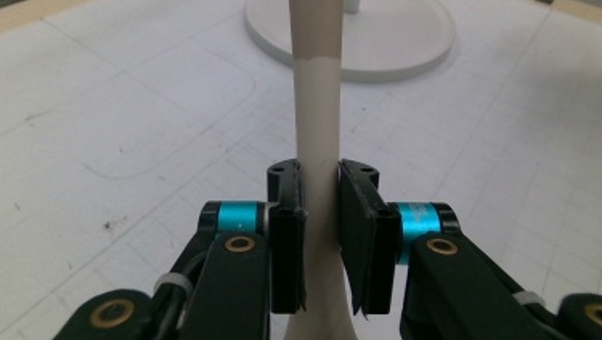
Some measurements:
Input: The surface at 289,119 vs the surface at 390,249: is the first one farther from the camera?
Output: Yes.
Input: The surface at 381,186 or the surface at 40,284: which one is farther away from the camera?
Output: The surface at 381,186.
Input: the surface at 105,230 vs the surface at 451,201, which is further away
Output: The surface at 451,201.
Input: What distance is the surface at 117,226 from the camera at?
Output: 0.19 m.
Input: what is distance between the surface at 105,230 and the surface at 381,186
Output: 0.17 m.
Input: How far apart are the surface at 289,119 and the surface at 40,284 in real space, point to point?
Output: 0.18 m.
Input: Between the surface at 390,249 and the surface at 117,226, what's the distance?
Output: 0.17 m.
